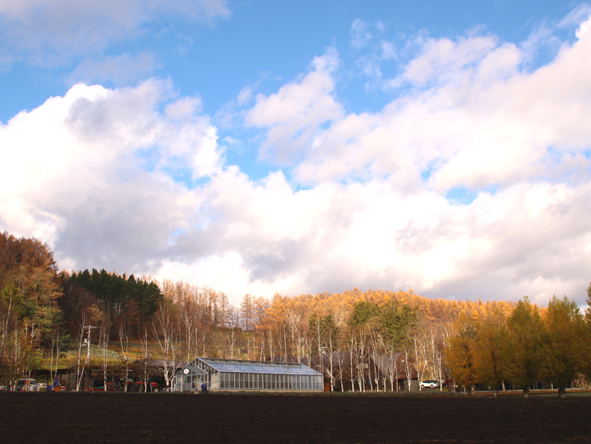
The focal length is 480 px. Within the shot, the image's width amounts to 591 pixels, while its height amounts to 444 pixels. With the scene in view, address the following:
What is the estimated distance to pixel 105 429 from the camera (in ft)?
63.0

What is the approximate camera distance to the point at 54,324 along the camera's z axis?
2901 inches

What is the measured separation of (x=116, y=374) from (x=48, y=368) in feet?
32.6

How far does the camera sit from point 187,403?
115 ft

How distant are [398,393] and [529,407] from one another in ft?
108

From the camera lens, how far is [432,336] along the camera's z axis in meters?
81.2

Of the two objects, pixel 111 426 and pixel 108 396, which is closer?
pixel 111 426

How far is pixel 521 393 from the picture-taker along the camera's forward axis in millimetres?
72285

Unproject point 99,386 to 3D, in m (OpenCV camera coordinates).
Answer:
(-30.18, 25.27, 72.90)

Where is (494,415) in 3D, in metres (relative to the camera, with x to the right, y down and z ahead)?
(10.74, 10.46, 26.85)

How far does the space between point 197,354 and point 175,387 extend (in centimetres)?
1068

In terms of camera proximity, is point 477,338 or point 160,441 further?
point 477,338

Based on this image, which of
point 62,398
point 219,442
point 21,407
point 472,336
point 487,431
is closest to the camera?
point 219,442

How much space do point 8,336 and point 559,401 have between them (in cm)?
6393

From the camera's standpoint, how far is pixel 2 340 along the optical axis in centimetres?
5819

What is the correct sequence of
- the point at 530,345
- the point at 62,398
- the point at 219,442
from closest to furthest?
the point at 219,442, the point at 62,398, the point at 530,345

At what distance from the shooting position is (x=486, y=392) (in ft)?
258

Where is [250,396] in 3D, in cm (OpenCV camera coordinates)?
(-461, 1765, 4879)

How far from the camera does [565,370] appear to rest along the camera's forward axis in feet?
181

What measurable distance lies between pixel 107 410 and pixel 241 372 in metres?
39.6

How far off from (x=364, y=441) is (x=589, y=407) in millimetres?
22624

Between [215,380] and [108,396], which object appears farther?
[215,380]

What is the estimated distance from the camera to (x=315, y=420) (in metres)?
23.9
